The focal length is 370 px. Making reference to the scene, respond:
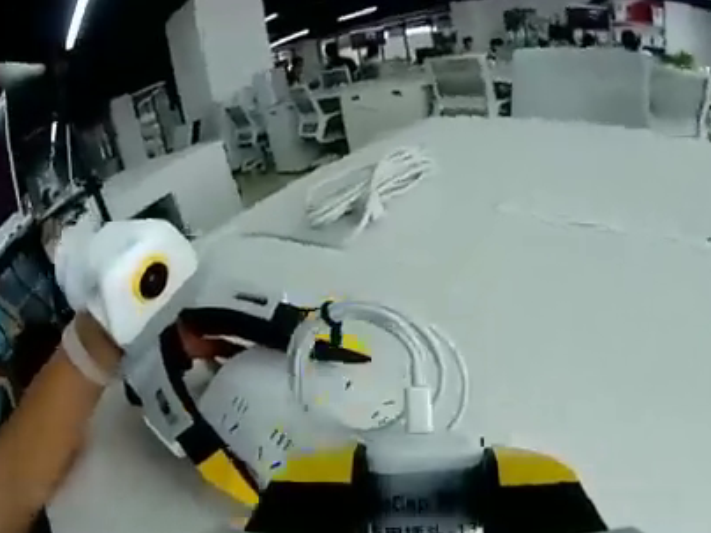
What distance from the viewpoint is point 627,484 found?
128mm

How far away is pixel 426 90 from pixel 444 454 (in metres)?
2.771

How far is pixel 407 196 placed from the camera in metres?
0.532

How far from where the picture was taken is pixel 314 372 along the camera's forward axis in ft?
0.769

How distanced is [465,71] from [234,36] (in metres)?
3.390

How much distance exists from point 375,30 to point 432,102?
10.060 feet

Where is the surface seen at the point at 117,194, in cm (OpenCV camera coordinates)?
(-128.7, -39.2, 166.3)

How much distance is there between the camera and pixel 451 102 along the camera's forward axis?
237.0 centimetres

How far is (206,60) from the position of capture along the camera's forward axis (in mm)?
3826

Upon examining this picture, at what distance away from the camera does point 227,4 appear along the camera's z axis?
371.9 centimetres

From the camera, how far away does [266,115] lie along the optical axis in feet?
12.241

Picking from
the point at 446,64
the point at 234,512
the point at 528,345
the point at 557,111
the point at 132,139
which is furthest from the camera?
the point at 132,139

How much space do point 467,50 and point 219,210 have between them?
4.228 meters

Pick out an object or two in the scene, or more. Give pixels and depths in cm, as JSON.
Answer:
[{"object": "white charger", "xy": [416, 530], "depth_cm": 8.9}, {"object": "table", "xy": [710, 328], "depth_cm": 18.3}]

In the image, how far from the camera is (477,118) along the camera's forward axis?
3.180ft

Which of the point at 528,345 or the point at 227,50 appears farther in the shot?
the point at 227,50

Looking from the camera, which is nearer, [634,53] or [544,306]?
[544,306]

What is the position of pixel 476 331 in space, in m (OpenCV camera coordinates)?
(0.089, 0.049, 0.265)
